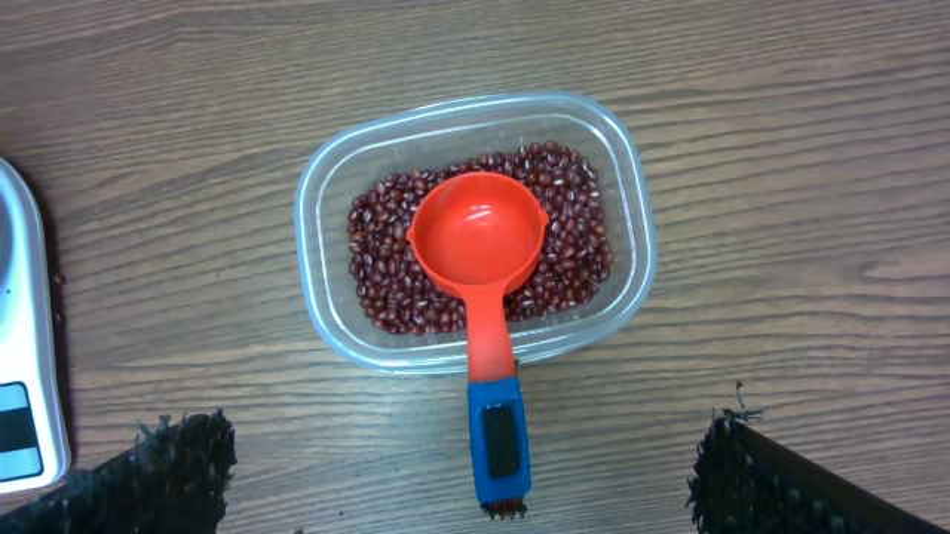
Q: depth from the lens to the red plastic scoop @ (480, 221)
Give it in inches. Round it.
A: 10 in from the camera.
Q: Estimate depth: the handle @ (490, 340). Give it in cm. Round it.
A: Roughly 21 cm from the viewpoint.
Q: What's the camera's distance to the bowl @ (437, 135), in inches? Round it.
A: Around 9 in.
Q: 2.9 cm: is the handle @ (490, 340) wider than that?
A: No.
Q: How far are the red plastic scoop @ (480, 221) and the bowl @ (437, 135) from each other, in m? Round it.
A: Looks like 0.05 m.
